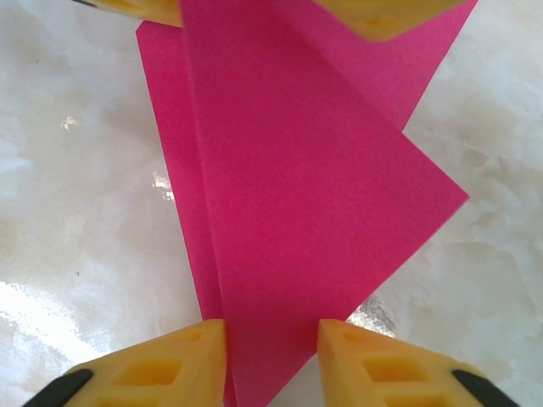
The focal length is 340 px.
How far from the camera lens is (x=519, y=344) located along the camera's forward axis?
12.3 centimetres

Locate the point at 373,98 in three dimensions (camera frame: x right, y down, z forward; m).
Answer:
(0.036, -0.039, 0.118)

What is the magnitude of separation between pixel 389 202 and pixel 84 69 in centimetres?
11.2

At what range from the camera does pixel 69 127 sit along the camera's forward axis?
108 mm

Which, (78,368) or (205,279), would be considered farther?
(205,279)

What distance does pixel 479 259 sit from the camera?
123 millimetres

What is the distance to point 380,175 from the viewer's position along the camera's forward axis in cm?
11.5

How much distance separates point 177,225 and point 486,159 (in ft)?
0.383

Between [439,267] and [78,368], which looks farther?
[439,267]

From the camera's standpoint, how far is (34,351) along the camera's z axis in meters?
0.102

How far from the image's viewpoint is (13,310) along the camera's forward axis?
0.102 m

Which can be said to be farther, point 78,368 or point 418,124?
point 418,124

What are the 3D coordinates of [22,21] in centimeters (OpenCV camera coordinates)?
(-8.2, -6.1, 10.8)

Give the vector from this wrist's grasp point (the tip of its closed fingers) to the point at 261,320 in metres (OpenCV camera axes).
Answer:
(-0.004, 0.001, 0.013)

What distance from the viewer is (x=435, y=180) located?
12.2cm

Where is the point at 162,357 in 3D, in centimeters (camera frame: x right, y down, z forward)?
(-2.3, 3.2, 7.0)

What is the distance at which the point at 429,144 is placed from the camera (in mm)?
123

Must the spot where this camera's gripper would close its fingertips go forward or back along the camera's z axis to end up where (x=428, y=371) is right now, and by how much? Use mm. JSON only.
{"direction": "back", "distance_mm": 32}

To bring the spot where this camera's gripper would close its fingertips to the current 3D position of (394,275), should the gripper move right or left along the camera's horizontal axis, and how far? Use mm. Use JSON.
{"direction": "right", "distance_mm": 43}

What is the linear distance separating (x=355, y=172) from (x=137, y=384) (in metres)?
0.086

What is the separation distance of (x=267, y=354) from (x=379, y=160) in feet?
0.245

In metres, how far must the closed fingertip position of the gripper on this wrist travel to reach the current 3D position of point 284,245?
0.027

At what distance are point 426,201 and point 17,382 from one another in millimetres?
147

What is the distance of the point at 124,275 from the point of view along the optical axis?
0.107 meters

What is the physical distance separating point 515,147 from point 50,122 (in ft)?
0.551
